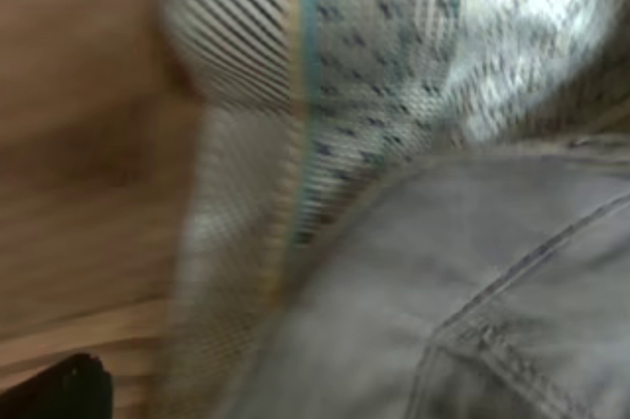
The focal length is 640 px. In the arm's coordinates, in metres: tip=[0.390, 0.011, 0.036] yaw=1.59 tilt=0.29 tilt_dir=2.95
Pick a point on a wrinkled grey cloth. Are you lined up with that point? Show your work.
Wrinkled grey cloth: pixel (548, 270)
Spot straight below the gripper: (369, 282)
Error right in the image ~ 0.039 m
Error up in the image ~ 0.003 m
Image right, in the arm's axes = (cos(yaw), sin(yaw)) = (cos(1.59), sin(1.59)) = (-0.019, 1.000)
Image up, in the arm's axes = (-sin(yaw), cos(yaw)) = (-1.000, -0.019)
Move = error right * image right + error up * image up = 0.039 * (-0.019, 1.000) + 0.003 * (-1.000, -0.019) = (-0.004, 0.039) m
New position = tip + move = (0.390, 0.011) + (-0.004, 0.039) = (0.386, 0.050) m
Distance to move = sqrt((-0.004)**2 + 0.039**2) = 0.039 m
Lined up (within 0.02 m)? 0.039 >= 0.02, so no
